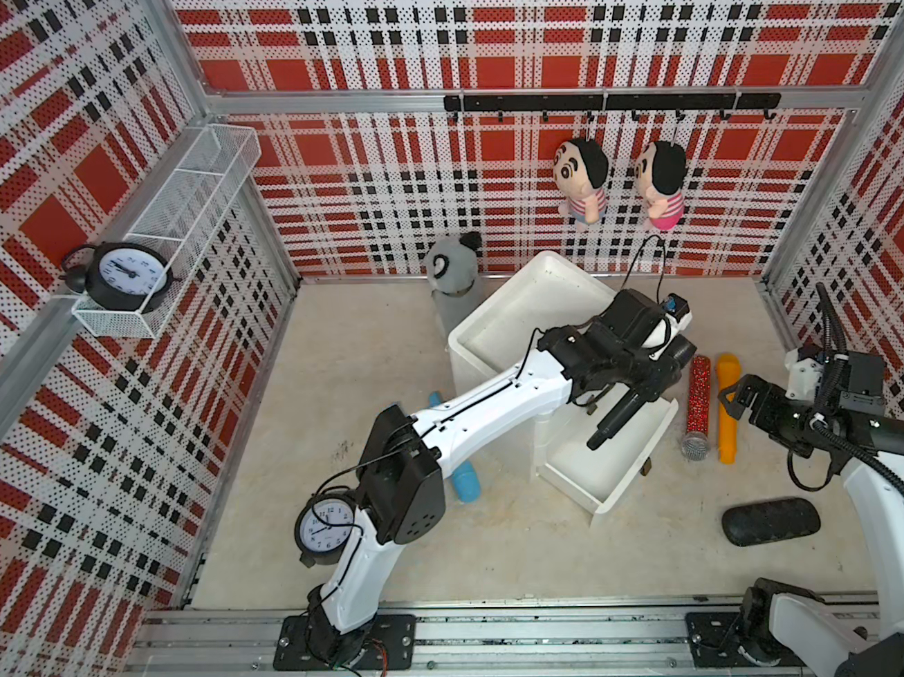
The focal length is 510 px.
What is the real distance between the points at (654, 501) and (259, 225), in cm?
98.1
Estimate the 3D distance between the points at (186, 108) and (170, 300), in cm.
41.5
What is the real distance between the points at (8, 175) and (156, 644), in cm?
67.7
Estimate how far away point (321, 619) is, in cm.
64.0
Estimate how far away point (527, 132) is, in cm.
99.2
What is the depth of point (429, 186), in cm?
109.7
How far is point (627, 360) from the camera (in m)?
0.67
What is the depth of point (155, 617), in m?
0.79
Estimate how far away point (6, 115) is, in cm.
57.4
